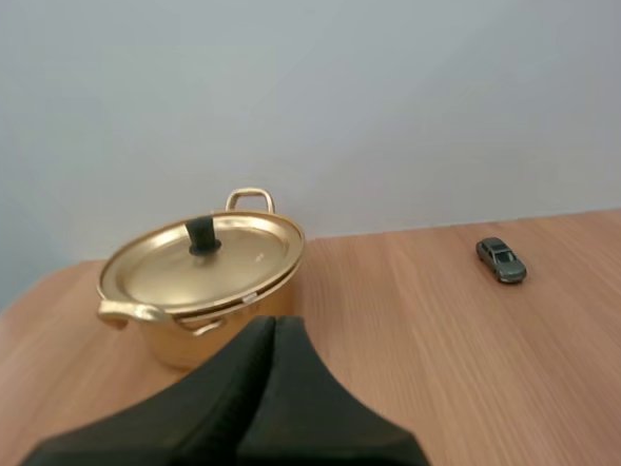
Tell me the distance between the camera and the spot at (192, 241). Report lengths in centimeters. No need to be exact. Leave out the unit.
34
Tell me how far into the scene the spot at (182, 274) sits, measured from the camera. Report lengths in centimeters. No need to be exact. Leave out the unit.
32
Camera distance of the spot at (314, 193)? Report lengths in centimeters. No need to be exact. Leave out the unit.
48
